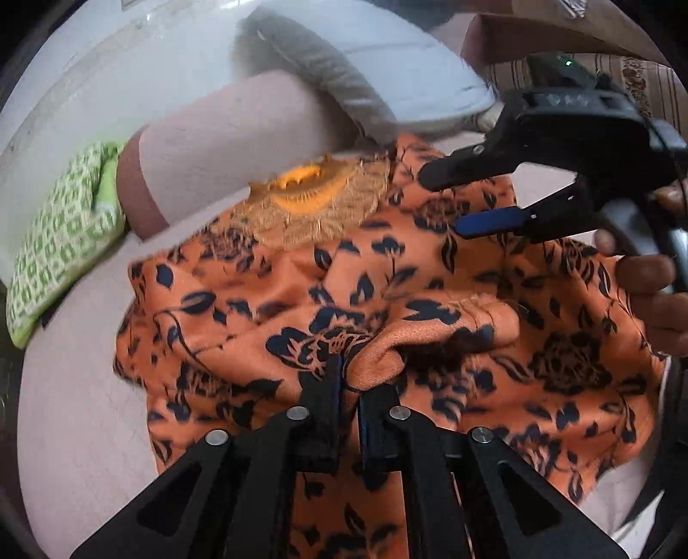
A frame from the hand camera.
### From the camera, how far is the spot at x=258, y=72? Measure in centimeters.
33.8 centimeters.

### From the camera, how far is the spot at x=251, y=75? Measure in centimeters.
33.7 centimeters.

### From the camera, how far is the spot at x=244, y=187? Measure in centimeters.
39.4 centimeters.

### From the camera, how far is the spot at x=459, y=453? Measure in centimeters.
6.5 centimeters.

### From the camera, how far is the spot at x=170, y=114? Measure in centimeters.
31.5 centimeters.

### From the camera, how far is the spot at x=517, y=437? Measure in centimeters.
10.4 centimeters.

